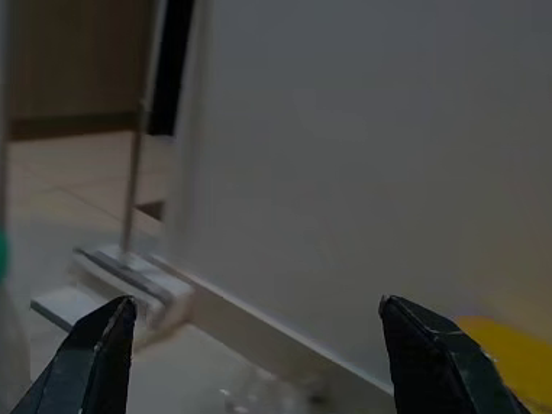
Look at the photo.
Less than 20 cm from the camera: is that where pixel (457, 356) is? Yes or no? yes
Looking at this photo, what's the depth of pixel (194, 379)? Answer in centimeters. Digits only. 94.1
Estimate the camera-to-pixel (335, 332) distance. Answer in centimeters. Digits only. 95.7
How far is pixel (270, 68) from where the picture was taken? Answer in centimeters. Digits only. 93.7
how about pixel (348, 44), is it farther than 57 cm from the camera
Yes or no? yes
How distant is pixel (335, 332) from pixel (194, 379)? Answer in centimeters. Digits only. 24.6
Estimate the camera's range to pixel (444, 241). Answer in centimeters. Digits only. 85.6
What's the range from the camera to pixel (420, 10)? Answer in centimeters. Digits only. 83.4
